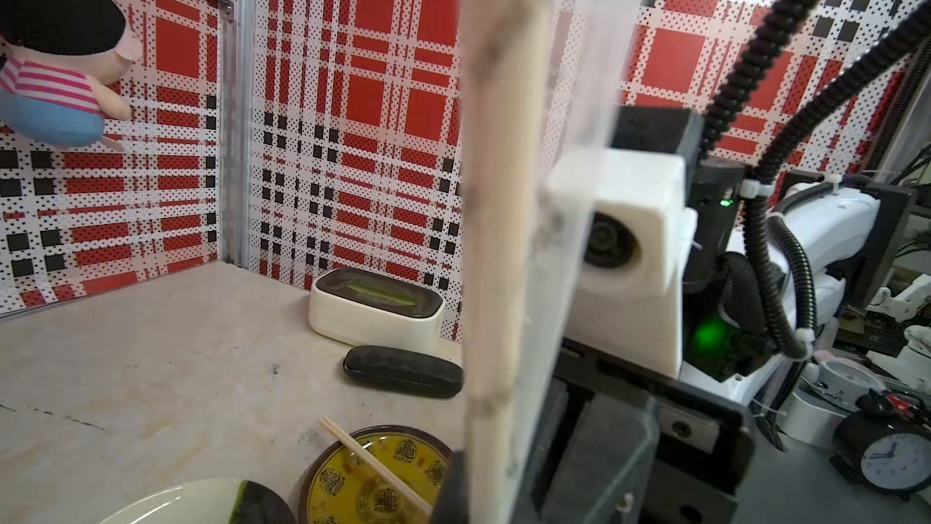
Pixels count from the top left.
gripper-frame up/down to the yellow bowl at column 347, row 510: down 9.3in
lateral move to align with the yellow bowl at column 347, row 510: left 4.5in
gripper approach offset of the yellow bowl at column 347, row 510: 5.1in
